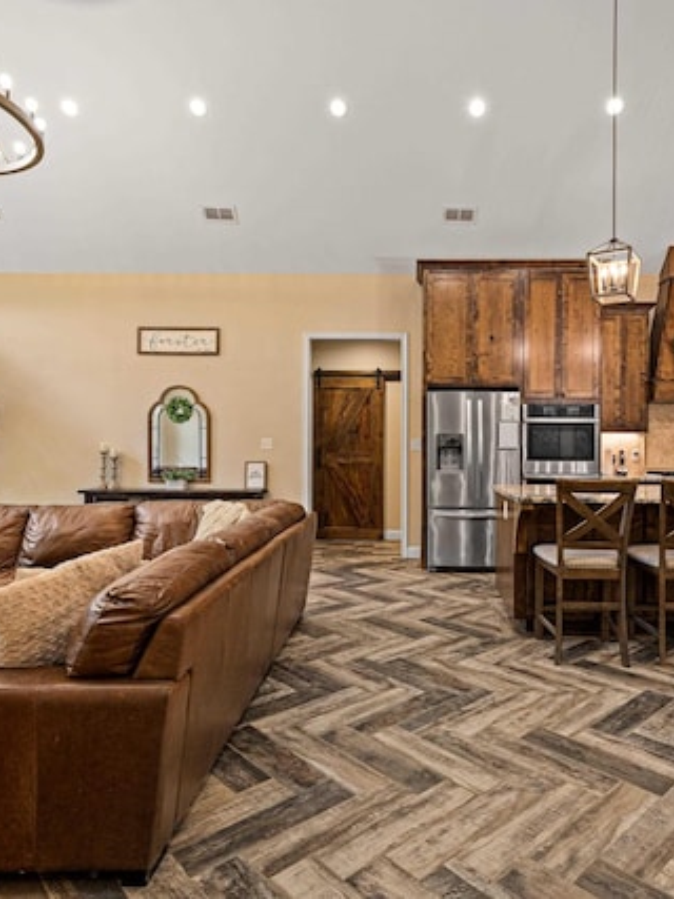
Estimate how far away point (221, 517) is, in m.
3.910
